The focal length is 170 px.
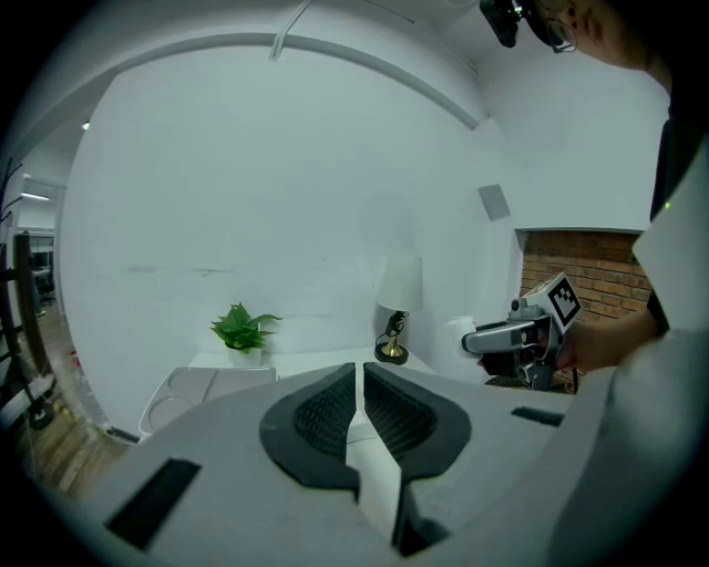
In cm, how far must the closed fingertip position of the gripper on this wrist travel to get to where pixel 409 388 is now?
4.5

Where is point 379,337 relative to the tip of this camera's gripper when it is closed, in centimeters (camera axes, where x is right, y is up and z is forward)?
(9.2, -18.3, 58.7)

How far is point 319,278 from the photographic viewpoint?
57.6 centimetres

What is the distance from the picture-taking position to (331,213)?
557 mm

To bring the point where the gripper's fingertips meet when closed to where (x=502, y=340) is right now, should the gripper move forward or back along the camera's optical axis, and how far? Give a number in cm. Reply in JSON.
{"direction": "forward", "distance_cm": 5.1}

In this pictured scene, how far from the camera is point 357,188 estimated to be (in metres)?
0.575

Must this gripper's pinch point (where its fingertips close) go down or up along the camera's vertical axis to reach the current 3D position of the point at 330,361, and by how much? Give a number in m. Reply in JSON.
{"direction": "down", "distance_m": 0.230}

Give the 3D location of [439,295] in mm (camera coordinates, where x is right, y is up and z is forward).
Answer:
(423, -65, 802)

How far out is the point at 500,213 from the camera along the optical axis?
83.0 centimetres

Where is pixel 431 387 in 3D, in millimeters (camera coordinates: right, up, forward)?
(34, -48, 66)

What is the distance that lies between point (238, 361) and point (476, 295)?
4.082ft

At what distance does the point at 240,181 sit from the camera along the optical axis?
43.2 cm

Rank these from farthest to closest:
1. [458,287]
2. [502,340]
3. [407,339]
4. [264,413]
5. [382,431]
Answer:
[458,287]
[407,339]
[502,340]
[382,431]
[264,413]

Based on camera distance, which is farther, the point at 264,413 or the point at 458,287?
the point at 458,287

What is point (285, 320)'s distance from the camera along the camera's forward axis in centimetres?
55.3

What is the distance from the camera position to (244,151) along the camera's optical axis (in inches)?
16.30

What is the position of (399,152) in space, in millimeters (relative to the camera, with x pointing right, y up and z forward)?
(189, 573, 614)

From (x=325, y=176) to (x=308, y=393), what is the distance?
634 millimetres

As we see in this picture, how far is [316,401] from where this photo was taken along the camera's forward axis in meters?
0.062

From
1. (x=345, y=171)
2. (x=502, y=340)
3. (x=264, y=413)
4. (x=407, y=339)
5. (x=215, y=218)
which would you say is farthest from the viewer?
(x=407, y=339)

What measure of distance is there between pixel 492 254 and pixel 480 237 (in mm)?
153

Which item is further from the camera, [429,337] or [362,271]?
[429,337]

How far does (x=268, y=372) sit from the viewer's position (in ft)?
1.121

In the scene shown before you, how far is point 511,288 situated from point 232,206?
148.2 cm

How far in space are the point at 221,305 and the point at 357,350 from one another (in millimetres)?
531

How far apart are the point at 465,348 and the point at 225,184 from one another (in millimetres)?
733
